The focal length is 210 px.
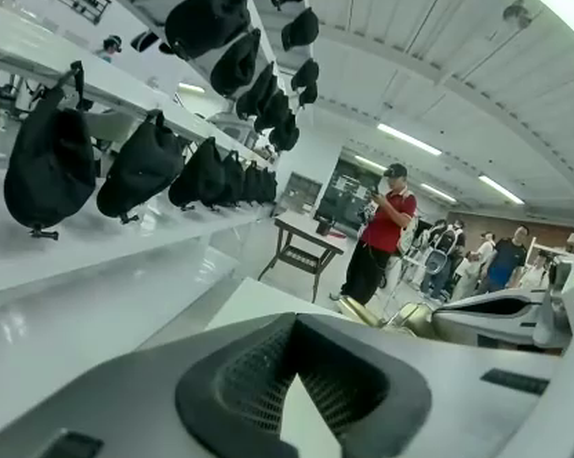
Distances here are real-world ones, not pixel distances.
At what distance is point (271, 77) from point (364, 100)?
10.822 ft

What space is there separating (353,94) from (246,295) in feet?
13.17

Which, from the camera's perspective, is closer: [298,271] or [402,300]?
[298,271]

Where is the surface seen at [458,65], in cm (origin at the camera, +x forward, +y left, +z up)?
(136.0, -173.1, 162.2)

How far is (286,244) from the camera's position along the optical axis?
2.22 meters

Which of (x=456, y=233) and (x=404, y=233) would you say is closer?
(x=404, y=233)

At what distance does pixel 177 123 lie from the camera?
1.575 ft

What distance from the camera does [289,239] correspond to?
224.3 centimetres

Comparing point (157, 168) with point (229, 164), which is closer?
point (157, 168)

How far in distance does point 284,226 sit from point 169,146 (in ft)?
4.41

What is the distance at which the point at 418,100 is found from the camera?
2465 mm

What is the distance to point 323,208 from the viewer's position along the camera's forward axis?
489.6cm

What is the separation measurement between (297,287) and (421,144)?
307.8cm

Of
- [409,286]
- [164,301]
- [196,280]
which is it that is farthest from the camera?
[409,286]

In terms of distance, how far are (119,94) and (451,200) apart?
20.441 feet

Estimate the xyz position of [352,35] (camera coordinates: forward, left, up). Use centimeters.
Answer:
(177.4, -74.6, 223.0)

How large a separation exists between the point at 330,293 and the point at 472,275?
289.7 centimetres

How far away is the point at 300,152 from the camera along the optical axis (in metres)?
4.80

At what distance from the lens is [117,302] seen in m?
0.85

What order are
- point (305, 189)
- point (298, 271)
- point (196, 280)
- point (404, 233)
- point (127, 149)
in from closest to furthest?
point (127, 149)
point (196, 280)
point (404, 233)
point (298, 271)
point (305, 189)

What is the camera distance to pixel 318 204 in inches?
193.48

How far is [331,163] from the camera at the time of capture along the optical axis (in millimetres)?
4712

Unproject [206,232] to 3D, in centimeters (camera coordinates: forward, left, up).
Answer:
(94.9, 37.8, -1.9)
